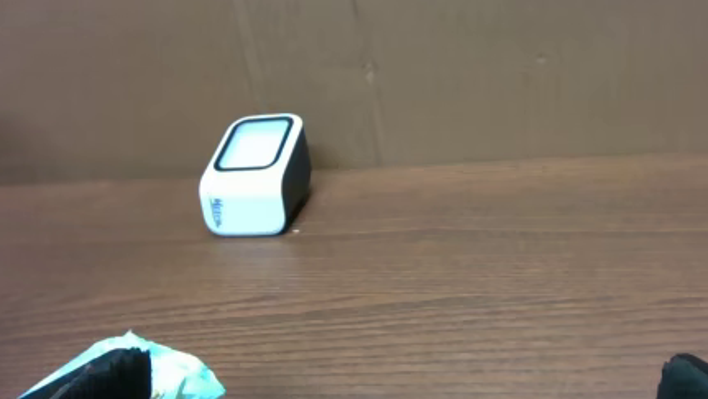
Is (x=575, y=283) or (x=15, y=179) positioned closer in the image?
(x=575, y=283)

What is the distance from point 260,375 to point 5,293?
0.315 m

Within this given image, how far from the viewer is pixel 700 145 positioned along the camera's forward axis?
0.538 meters

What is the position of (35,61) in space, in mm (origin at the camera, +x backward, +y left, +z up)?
(-731, 414, 181)

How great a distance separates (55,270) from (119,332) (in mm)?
165

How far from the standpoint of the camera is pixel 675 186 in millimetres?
488

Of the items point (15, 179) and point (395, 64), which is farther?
point (15, 179)

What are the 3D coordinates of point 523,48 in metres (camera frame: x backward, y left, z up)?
(-0.548, -0.181, 0.161)

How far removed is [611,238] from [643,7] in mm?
244

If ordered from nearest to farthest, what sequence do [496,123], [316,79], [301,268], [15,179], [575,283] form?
[575,283] → [301,268] → [496,123] → [316,79] → [15,179]

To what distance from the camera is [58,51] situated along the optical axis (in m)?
0.714

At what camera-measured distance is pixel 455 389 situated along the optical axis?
1.071 feet

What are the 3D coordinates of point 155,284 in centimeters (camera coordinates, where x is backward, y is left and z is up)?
(-50.3, 17.7, -7.7)

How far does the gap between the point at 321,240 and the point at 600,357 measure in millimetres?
277

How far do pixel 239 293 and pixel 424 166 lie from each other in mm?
273

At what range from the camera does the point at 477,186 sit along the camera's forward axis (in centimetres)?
56.3

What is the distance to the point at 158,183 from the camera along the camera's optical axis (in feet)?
2.422

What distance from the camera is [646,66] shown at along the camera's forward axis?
520mm

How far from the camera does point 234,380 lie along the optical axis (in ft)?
1.225

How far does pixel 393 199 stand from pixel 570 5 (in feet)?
0.886

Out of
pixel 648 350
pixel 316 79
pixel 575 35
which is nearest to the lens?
pixel 648 350

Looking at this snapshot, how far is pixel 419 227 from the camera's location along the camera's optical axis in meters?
0.507

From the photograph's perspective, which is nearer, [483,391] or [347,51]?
[483,391]
